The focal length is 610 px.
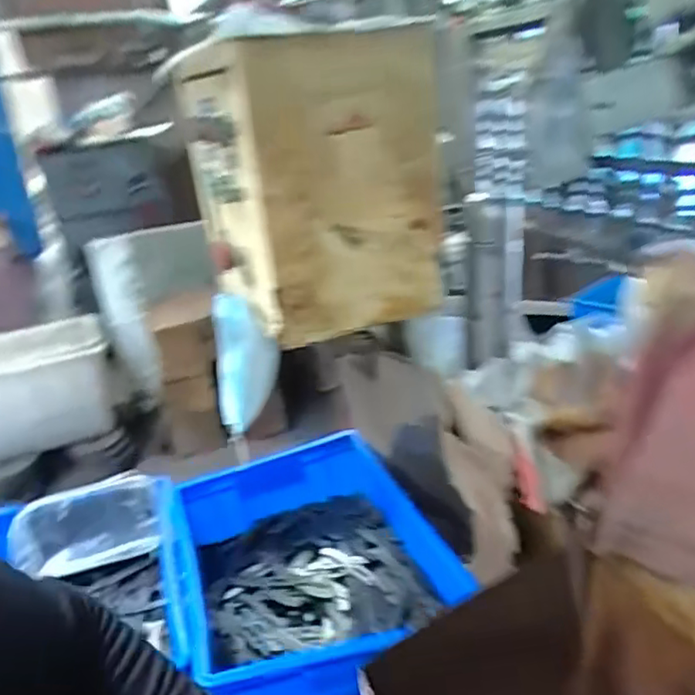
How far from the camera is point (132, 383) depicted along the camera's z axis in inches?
95.25

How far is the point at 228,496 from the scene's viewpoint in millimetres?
950

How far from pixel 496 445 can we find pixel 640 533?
15.1cm

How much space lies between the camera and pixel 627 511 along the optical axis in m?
0.475

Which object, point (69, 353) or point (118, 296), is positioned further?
point (118, 296)

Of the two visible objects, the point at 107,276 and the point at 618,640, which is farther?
the point at 107,276

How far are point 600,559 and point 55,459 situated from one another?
2.278m

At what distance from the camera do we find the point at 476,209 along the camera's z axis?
716mm

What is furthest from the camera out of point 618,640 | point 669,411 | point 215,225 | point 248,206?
point 215,225

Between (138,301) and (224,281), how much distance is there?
1794 millimetres

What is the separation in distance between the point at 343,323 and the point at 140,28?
2.354m

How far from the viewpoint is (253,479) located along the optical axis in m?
0.949

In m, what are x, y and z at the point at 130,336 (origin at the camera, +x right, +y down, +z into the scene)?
(-0.853, -0.044, 2.407)

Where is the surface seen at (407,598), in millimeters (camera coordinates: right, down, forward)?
(71, 297, 724)

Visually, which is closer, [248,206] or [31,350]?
[248,206]

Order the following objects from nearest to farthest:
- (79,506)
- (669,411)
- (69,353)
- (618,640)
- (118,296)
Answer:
(669,411)
(618,640)
(79,506)
(69,353)
(118,296)

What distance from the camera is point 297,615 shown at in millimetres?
748

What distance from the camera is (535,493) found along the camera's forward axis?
1.884 ft

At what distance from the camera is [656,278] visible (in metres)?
0.527

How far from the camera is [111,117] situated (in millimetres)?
2564

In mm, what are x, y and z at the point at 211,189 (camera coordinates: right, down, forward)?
(-159, -185, 716)

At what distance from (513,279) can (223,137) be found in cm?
38.9

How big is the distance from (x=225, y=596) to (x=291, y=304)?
419 mm
